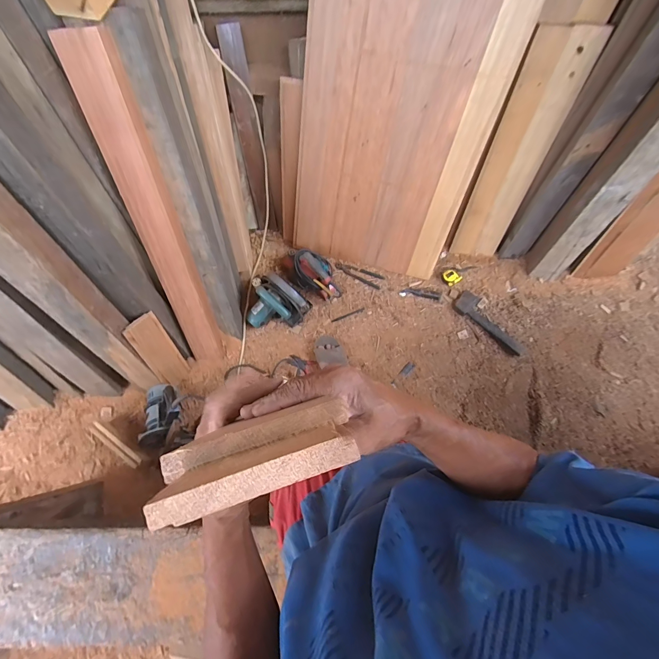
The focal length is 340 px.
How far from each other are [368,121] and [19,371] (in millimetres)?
1388

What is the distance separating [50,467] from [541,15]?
200.6 cm

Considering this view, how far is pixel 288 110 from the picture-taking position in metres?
1.140

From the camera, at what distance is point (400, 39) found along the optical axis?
0.930 m

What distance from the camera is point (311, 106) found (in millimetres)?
1097

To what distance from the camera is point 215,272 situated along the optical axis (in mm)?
1108

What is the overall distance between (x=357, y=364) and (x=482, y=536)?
1047mm

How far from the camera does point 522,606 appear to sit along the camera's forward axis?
0.697 feet

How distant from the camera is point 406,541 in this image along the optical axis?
0.316m

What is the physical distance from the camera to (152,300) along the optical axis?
1.081 meters

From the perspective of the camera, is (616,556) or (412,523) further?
(412,523)

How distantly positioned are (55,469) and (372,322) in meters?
1.260

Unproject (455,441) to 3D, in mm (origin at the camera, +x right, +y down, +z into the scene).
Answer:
(132, 117, 352)

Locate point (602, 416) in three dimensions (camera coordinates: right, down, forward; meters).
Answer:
(1.042, 0.330, 1.286)

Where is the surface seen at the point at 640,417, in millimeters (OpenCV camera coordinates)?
(1179, 335, 1279)

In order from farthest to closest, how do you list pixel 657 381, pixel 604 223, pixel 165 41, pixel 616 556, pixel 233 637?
pixel 657 381 → pixel 604 223 → pixel 165 41 → pixel 233 637 → pixel 616 556

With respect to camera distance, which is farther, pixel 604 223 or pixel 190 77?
pixel 604 223

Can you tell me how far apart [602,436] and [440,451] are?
1292 mm

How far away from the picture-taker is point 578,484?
11.91 inches

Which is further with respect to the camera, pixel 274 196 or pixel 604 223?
pixel 274 196

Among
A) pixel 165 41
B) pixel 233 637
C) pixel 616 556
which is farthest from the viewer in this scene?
pixel 165 41

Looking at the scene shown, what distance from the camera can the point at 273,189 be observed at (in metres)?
1.449

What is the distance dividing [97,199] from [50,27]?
334 millimetres
